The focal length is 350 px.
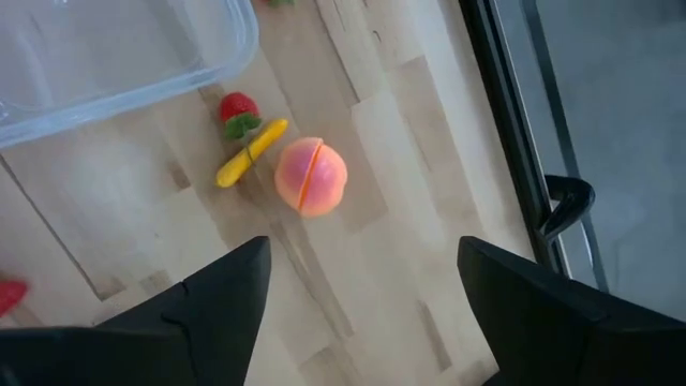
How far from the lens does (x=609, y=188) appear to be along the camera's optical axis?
182.3cm

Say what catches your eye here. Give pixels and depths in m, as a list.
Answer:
- pink-peach fruit (312,177): 0.235 m
- strawberry (241,112): 0.236 m

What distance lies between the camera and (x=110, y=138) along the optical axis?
0.745 feet

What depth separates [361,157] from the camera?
0.295 m

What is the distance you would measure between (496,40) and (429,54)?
0.064 meters

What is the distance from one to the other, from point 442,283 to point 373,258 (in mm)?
83

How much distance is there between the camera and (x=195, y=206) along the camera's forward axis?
0.822ft

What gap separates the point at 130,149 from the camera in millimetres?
232

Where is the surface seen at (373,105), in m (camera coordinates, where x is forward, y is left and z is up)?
(0.294, -0.026, 0.073)

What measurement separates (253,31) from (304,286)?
0.194 meters

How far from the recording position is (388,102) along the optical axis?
0.298m

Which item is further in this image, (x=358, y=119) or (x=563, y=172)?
(x=563, y=172)

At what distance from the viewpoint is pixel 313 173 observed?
0.235m

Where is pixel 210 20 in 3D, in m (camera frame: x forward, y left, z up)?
(0.241, 0.091, 0.119)

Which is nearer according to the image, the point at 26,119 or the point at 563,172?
the point at 26,119

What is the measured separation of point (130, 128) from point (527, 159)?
34.3cm

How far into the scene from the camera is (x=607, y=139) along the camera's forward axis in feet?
5.799

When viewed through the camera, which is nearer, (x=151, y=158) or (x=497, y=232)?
(x=151, y=158)
